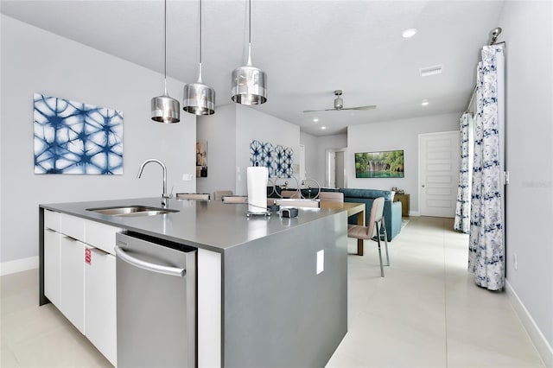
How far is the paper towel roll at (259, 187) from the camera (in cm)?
140.3
